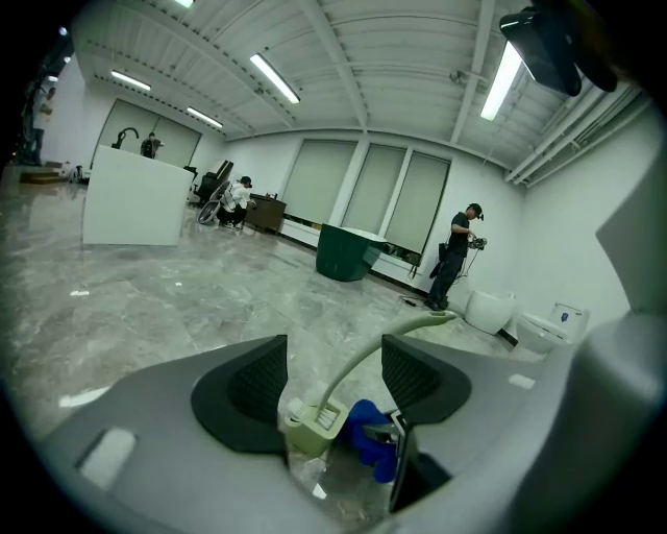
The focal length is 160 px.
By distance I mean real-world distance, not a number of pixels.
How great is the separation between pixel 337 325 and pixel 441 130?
370.9 centimetres

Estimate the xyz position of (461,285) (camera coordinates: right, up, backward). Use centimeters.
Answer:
(213.1, -38.7, -229.5)

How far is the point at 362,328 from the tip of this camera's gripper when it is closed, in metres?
0.827

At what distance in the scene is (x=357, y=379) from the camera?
1.573 feet

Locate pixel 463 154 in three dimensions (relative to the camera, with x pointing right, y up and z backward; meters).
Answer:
(2.471, 2.132, -2.228)

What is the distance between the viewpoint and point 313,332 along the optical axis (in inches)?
26.61

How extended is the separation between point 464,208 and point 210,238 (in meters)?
3.871

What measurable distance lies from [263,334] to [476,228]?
10.912 feet

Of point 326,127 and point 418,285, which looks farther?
point 326,127

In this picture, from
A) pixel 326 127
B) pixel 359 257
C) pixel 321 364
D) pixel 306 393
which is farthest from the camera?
pixel 326 127

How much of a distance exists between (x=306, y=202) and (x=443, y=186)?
2975 mm

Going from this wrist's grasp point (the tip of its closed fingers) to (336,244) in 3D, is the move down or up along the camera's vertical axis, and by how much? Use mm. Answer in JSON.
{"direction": "up", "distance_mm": 238}

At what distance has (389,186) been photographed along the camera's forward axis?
290.0 cm

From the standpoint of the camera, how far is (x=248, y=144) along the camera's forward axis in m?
4.487

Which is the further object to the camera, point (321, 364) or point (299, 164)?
point (299, 164)

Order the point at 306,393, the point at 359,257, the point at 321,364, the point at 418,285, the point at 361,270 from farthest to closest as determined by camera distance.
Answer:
the point at 418,285 > the point at 361,270 > the point at 359,257 > the point at 321,364 > the point at 306,393

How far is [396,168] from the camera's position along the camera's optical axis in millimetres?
2836

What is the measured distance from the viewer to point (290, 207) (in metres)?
3.794

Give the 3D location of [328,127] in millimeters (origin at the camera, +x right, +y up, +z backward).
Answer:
(-215, 3250, -3083)

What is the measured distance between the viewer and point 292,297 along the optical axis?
929 mm

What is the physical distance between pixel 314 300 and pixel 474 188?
338.0cm

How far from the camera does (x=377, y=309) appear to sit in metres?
1.241

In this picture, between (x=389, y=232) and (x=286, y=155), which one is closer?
(x=389, y=232)

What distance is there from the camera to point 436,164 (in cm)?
252.9

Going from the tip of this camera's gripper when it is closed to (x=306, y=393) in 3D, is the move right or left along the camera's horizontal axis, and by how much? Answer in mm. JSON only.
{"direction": "left", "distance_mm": 96}

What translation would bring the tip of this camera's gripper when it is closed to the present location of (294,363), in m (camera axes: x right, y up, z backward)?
(-0.153, -0.284, -0.354)

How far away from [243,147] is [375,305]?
692.0 centimetres
